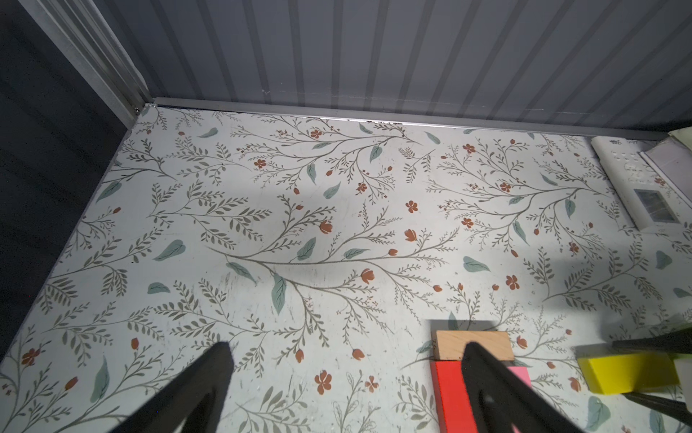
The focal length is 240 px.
Input: Turning the picture 90 degrees anticlockwise into portrait, which half would hold the tan block at (450, 340), the bottom or top?
Output: top
Input: Switching this landscape shot to portrait by rotating it 90 degrees to the right, is the tan block at (450, 340) above or below the yellow block at (618, 381)?
Output: above
